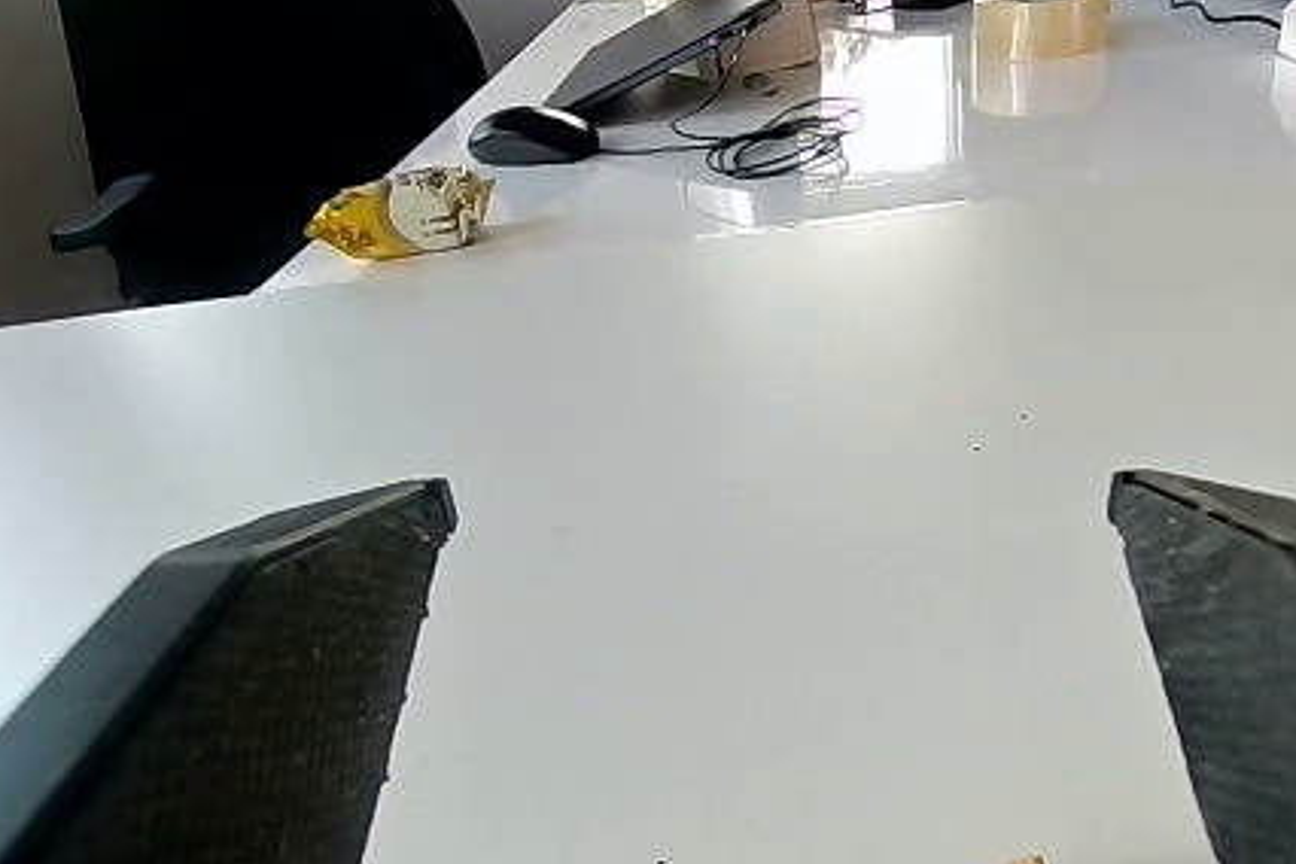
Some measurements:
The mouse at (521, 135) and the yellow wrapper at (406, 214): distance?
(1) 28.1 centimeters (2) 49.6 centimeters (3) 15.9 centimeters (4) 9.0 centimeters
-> (3) 15.9 centimeters
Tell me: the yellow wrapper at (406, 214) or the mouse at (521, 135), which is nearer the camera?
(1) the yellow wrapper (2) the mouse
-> (1) the yellow wrapper
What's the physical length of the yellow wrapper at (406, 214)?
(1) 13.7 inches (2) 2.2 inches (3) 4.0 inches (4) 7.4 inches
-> (3) 4.0 inches
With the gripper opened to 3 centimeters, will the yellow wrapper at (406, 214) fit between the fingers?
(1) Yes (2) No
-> (2) No
